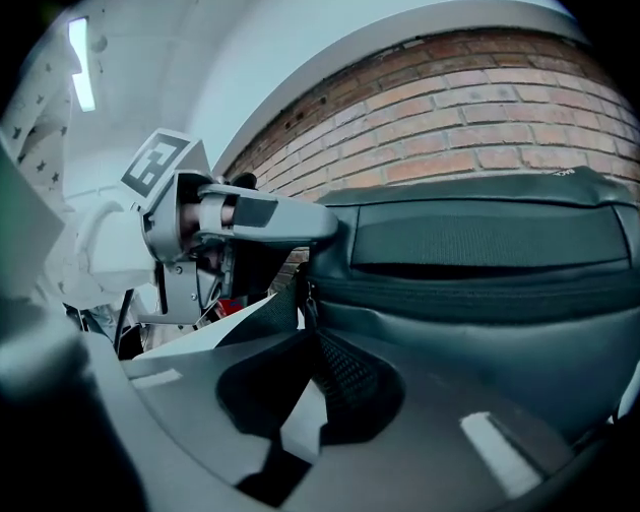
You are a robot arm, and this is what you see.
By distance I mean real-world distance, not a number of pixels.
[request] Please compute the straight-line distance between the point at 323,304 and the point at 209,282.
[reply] approx 3.7 inches
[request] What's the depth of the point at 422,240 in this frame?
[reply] The point at 422,240 sits about 3.9 inches away.
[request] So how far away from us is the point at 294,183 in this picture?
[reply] It's about 23.0 inches away.
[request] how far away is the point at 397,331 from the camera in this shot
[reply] 4.0 inches from the camera.
